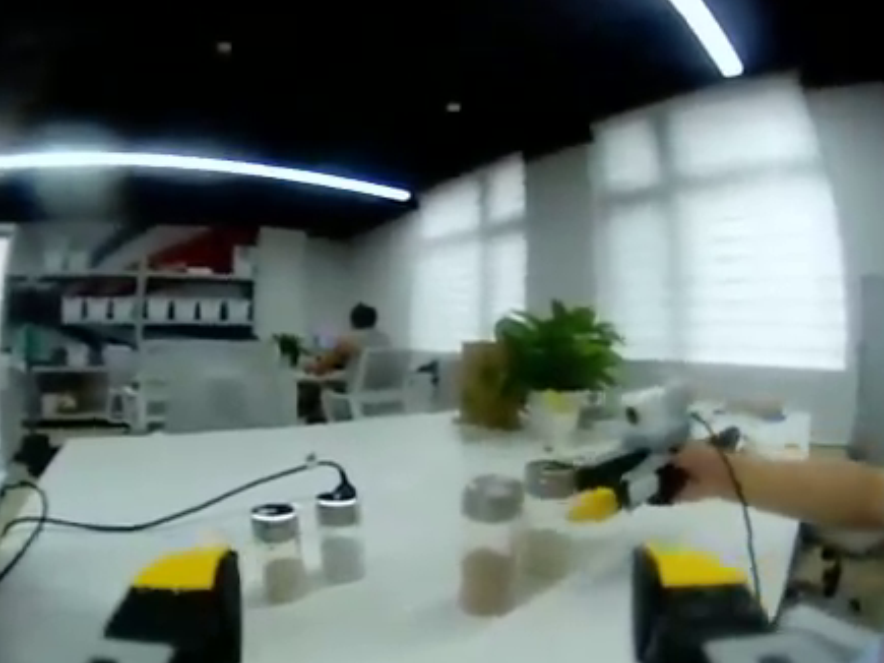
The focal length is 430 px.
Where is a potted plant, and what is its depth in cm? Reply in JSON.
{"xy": [563, 356], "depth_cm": 105.2}
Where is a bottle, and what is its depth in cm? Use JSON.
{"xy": [492, 499], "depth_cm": 33.6}
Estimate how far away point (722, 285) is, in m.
2.051
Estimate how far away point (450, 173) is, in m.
4.067
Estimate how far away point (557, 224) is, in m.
3.032
